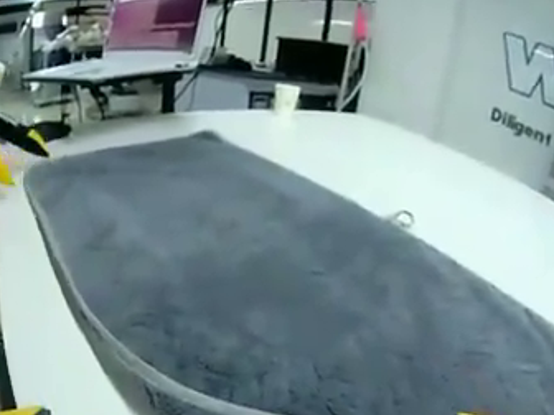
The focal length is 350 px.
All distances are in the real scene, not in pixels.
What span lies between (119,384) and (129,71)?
566 millimetres

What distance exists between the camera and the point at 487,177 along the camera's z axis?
80.2 cm

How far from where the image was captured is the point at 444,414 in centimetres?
16.0

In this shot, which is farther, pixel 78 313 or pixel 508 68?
pixel 508 68

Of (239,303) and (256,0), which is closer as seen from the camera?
(239,303)

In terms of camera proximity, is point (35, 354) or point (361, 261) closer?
point (35, 354)

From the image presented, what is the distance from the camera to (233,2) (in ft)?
15.639

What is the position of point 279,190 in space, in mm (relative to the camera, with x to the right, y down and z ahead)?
(3, -21, 424)

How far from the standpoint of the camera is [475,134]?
2.389 metres

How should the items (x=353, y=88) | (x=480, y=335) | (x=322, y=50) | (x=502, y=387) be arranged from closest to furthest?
(x=502, y=387) → (x=480, y=335) → (x=353, y=88) → (x=322, y=50)

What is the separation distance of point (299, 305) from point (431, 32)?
9.343 ft

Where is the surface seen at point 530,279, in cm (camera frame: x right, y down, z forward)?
(31.5, 7.3, 34.2)

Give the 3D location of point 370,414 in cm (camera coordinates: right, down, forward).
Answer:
(5.3, 10.8, 15.9)

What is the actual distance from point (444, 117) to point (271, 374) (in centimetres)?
282.9

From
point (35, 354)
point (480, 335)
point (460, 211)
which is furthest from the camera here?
point (460, 211)

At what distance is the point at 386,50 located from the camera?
8.578 feet

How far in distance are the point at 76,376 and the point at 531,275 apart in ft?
1.570

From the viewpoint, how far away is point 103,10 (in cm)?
471.6

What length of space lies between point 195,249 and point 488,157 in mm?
2727

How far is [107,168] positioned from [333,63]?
3.413 m

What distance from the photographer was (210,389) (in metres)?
0.160

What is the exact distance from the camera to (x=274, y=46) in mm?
4408

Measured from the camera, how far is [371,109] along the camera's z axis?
2.845 metres
